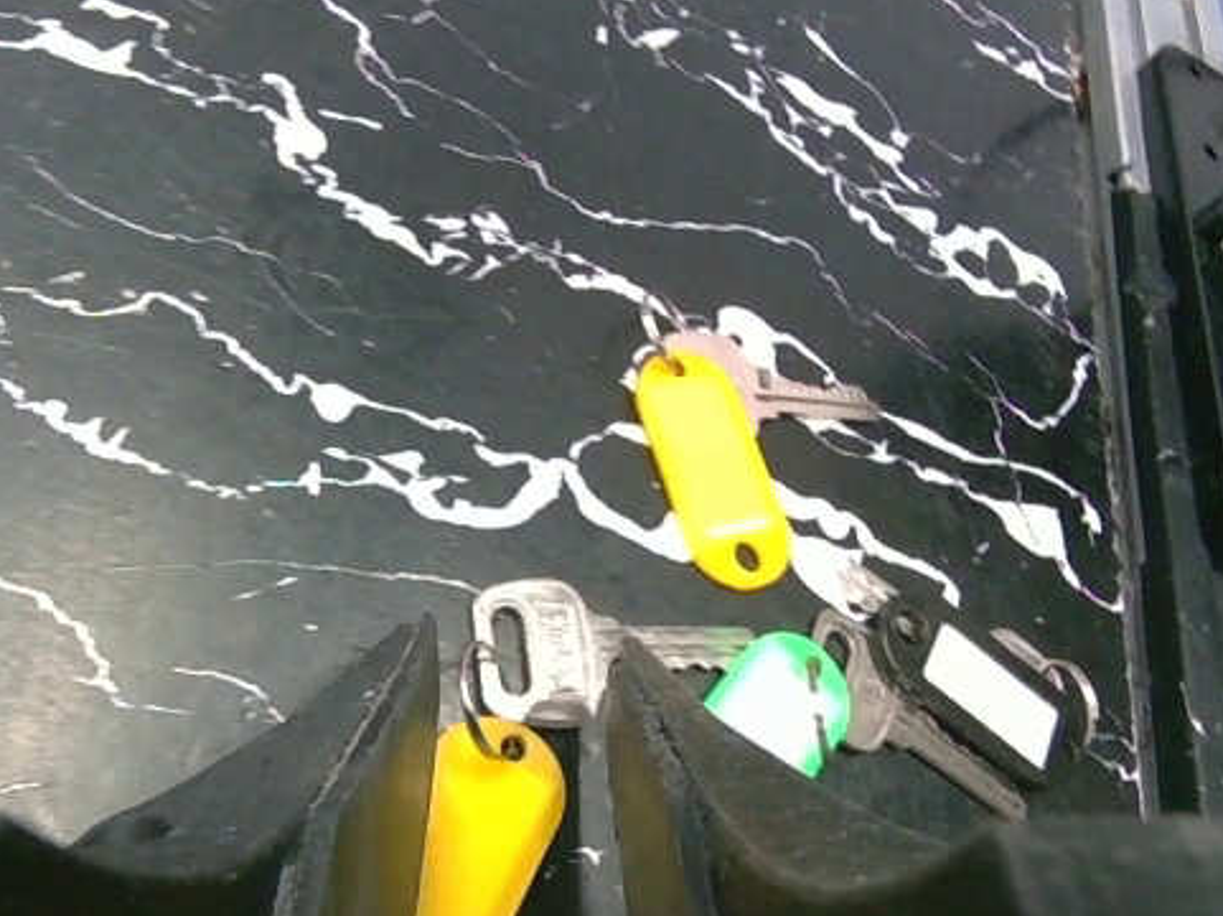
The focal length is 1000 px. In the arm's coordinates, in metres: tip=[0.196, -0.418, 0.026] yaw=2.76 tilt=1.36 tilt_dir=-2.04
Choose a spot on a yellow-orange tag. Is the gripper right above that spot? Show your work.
Yellow-orange tag: pixel (479, 856)
Spot straight below the gripper: (494, 666)
Error right in the picture ≈ -0.002 m
Error up in the picture ≈ -0.029 m
Picture right, in the arm's axes = (cos(yaw), sin(yaw)) = (cos(2.76), sin(2.76)) = (-0.928, 0.372)
Picture up, in the arm's axes = (-sin(yaw), cos(yaw)) = (-0.372, -0.928)
Move = error right * picture right + error up * picture up = -0.002 * (-0.928, 0.372) + (-0.029) * (-0.372, -0.928) = (0.013, 0.026) m
New position = tip + move = (0.196, -0.418) + (0.013, 0.026) = (0.209, -0.392) m
Distance to move = sqrt(0.013^2 + 0.026^2) = 0.029 m
Lined up (within 0.02 m)? 0.029 >= 0.02, so no
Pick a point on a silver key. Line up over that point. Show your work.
Silver key: pixel (547, 650)
Spot straight below the gripper: (494, 666)
Error right in the picture ≈ 0.009 m
Error up in the picture ≈ 0.004 m
Picture right, in the arm's axes = (cos(yaw), sin(yaw)) = (cos(2.76), sin(2.76)) = (-0.928, 0.372)
Picture up, in the arm's axes = (-sin(yaw), cos(yaw)) = (-0.372, -0.928)
Move = error right * picture right + error up * picture up = 0.009 * (-0.928, 0.372) + 0.004 * (-0.372, -0.928) = (-0.010, 0.000) m
New position = tip + move = (0.196, -0.418) + (-0.010, 0.000) = (0.186, -0.418) m
Distance to move = sqrt((-0.010)^2 + 0.000^2) = 0.010 m
Lined up to begin with (within 0.02 m)? 0.010 < 0.02, so yes
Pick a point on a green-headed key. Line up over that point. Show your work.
Green-headed key: pixel (776, 693)
Spot straight below the gripper: (494, 666)
Error right in the picture ≈ 0.049 m
Error up in the picture ≈ 0.000 m
Picture right, in the arm's axes = (cos(yaw), sin(yaw)) = (cos(2.76), sin(2.76)) = (-0.928, 0.372)
Picture up, in the arm's axes = (-sin(yaw), cos(yaw)) = (-0.372, -0.928)
Move = error right * picture right + error up * picture up = 0.049 * (-0.928, 0.372) + 0.000 * (-0.372, -0.928) = (-0.045, 0.018) m
New position = tip + move = (0.196, -0.418) + (-0.045, 0.018) = (0.151, -0.400) m
Distance to move = sqrt((-0.045)^2 + 0.018^2) = 0.048 m
Lined up to begin with (within 0.02 m)? 0.048 >= 0.02, so no
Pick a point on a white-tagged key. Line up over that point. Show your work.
White-tagged key: pixel (992, 693)
Spot straight below the gripper: (494, 666)
Error right in the picture ≈ 0.100 m
Error up in the picture ≈ 0.008 m, after correcting for the viewing angle (in raw pixels, the point is below the landing spot)
Picture right, in the arm's axes = (cos(yaw), sin(yaw)) = (cos(2.76), sin(2.76)) = (-0.928, 0.372)
Picture up, in the arm's axes = (-sin(yaw), cos(yaw)) = (-0.372, -0.928)
Move = error right * picture right + error up * picture up = 0.100 * (-0.928, 0.372) + 0.008 * (-0.372, -0.928) = (-0.096, 0.030) m
New position = tip + move = (0.196, -0.418) + (-0.096, 0.030) = (0.100, -0.388) m
Distance to move = sqrt((-0.096)^2 + 0.030^2) = 0.101 m
Lined up to begin with (within 0.02 m)? 0.101 >= 0.02, so no
